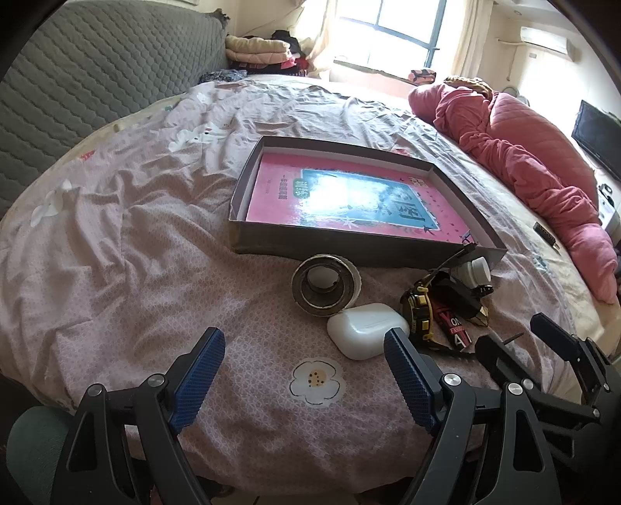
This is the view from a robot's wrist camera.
Do you think pixel x=186, y=378 or the white case @ x=366, y=330 is closer to the camera? Pixel x=186, y=378 is in front.
How much extra depth does pixel x=332, y=70 have over pixel x=326, y=330? Report lengths in inches. A rough figure will do. Around 75 inches deeper.
how about pixel x=151, y=229, is it farther than 10 inches from the camera No
what is distance of pixel x=164, y=146 to the camera
Report lengths in inches. A rough figure will do. Around 13 inches.
How far is the white case @ x=366, y=330 away from pixel x=332, y=70? Report lengths in inches. A rough figure will do. Looks like 119 inches.
Can you see whether pixel x=487, y=331 or pixel x=234, y=153 is farther from the camera? Pixel x=234, y=153.
